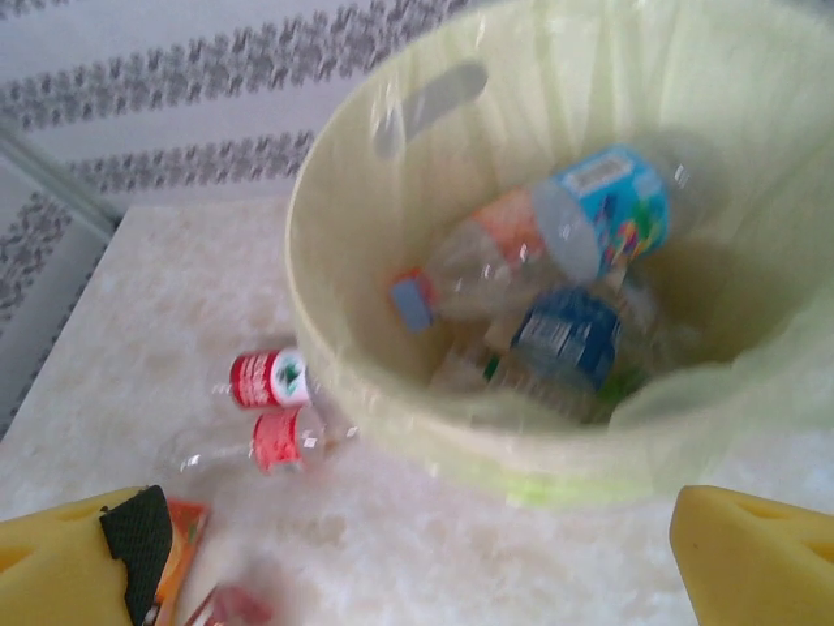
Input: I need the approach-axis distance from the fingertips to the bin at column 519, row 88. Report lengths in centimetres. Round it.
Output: 30 centimetres
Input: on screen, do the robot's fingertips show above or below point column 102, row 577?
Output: above
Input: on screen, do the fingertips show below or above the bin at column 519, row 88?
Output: below
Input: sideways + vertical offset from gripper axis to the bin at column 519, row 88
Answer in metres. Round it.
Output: 0.07 metres right, 0.06 metres up
